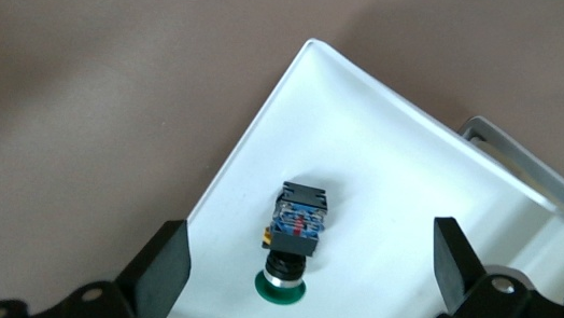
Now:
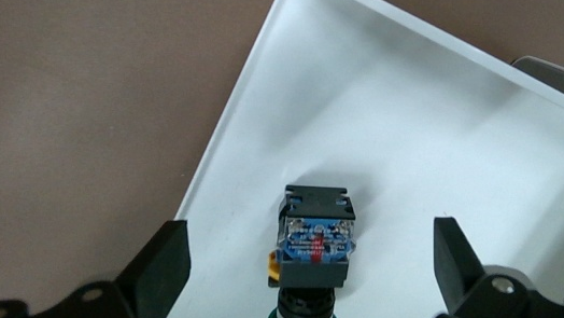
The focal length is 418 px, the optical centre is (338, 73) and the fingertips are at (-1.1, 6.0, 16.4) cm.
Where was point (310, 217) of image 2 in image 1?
[297, 203]
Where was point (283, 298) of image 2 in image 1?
[270, 258]
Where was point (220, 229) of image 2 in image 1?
[233, 204]
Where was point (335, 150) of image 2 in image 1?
[322, 163]
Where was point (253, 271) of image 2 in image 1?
[253, 235]
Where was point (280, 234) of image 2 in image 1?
[275, 212]
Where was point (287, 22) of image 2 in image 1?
[301, 74]
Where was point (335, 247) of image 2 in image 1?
[310, 227]
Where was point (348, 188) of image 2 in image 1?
[326, 190]
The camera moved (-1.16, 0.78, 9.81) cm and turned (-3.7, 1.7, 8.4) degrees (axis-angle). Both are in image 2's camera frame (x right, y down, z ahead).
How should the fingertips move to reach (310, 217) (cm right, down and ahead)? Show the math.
Match in image 1: (297, 203)
Lens distortion: small
With the camera's turn undone = (297, 203) rotated by (3.7, -1.7, -8.4) degrees = (303, 180)
Shift in y = 180 - 217 = -37 px
Pixels from centre = 180 - 73 = 107 px
Depth = (focal length · move down - pixels from centre · move ahead) / shift = (418 · 0.78 - 107 · 9.81) / (-37) = (326.04 - 1049.67) / (-37) = -723.63 / (-37) = 19.6 cm
Right of the camera = (x - centre x) · depth / focal length = (310 - 338) · 19.6 / 418 = -1.3 cm
Down from the camera = (y - centre y) · depth / focal length = (217 - 73) · 19.6 / 418 = 6.8 cm
Offset = (right, down, depth) - fingertips = (-1.3, 6.8, 19.6) - (-1.1, 6.0, 16.4) = (-0.2, 0.8, 3.2) cm
Is that point where the fingertips would close? no
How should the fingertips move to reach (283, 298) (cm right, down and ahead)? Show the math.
Match in image 1: (270, 258)
Lens distortion: small
With the camera's turn undone = (270, 258) rotated by (3.7, -1.7, -8.4) degrees = (284, 236)
Shift in y = 236 - 298 = -62 px
Pixels from centre = 236 - 73 = 163 px
Depth = (focal length · move down - pixels from centre · move ahead) / shift = (418 · 0.78 - 163 · 9.81) / (-62) = (326.04 - 1599.03) / (-62) = -1272.99 / (-62) = 20.5 cm
Right of the camera = (x - centre x) · depth / focal length = (283 - 338) · 20.5 / 418 = -2.7 cm
Down from the camera = (y - centre y) · depth / focal length = (298 - 73) · 20.5 / 418 = 11.0 cm
Offset = (right, down, depth) - fingertips = (-2.7, 11.0, 20.5) - (-1.1, 6.0, 16.4) = (-1.6, 5.0, 4.1) cm
Is that point where the fingertips would close? no
